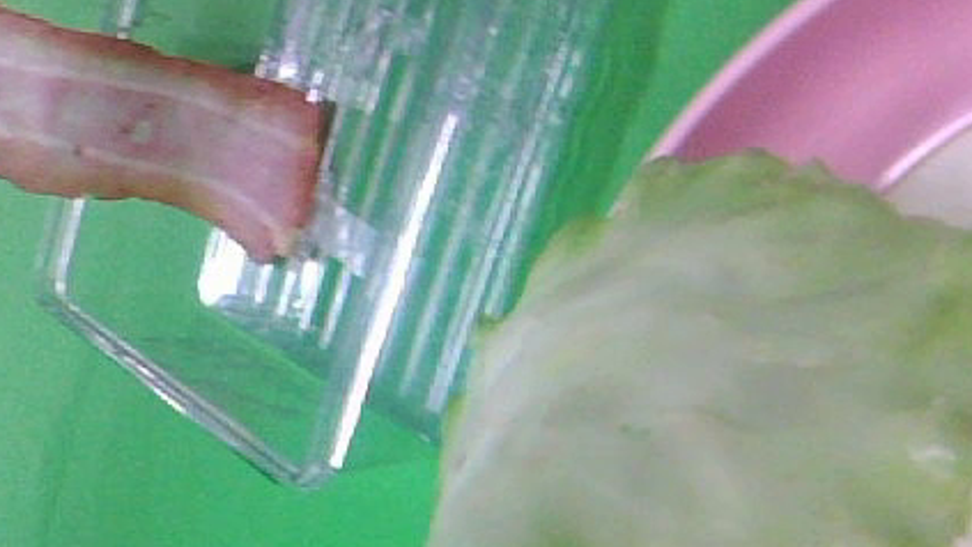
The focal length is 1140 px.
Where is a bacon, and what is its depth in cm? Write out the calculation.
Pixel: (67, 113)
Endpoints: (98, 196), (144, 45)
Size in the image = √((144 - 98)² + (196 - 45)²) = 158 px
Physical size ≈ 4.3 cm
Depth = focal length · physical size / size in the image = 1140 · 4.3 / 158 = 31.0 cm
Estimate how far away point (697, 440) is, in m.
0.115
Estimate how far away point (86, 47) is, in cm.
30.5
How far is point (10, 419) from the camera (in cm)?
45.3
